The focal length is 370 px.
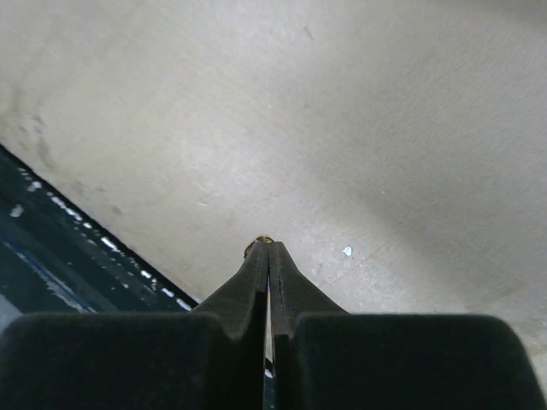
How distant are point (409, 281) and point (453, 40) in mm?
129

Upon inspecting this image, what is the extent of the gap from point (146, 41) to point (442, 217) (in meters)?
0.203

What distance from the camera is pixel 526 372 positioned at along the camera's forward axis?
31 mm

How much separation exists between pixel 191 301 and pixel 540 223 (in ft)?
0.706

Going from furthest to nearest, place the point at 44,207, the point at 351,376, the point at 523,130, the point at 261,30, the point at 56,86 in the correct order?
the point at 44,207, the point at 56,86, the point at 261,30, the point at 523,130, the point at 351,376

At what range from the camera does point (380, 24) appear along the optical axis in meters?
0.190

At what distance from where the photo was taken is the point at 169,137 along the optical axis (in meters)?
0.239

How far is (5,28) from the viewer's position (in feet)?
0.851

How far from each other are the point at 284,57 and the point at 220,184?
84 mm

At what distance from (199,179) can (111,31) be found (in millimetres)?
110

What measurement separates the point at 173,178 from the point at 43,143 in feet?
0.360

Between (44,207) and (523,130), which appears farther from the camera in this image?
(44,207)

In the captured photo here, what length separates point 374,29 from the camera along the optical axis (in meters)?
0.191

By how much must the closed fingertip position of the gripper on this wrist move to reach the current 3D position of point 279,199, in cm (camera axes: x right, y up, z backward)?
(0.6, 2.1, -7.6)

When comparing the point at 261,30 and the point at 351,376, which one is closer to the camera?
the point at 351,376

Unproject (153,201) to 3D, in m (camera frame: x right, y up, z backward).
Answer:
(-0.082, 0.003, -0.252)

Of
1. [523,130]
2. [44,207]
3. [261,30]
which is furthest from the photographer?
[44,207]

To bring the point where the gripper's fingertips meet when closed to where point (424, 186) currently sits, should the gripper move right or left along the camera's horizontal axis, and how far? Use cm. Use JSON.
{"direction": "right", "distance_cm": 8.3}

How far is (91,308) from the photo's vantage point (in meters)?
0.283

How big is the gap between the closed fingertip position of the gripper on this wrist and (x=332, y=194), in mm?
79

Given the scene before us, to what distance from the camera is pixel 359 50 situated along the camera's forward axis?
19.5 cm

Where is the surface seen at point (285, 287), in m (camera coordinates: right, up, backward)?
(0.003, -0.021, -0.094)

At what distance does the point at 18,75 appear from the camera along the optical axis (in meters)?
0.264

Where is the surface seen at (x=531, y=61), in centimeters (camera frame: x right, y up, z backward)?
(12.2, 6.8, -17.4)

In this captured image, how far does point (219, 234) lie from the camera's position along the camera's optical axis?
243 mm

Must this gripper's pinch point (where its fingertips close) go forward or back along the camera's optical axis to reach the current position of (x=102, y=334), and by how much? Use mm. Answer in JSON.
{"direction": "back", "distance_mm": 117}

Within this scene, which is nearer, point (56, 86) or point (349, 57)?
point (349, 57)
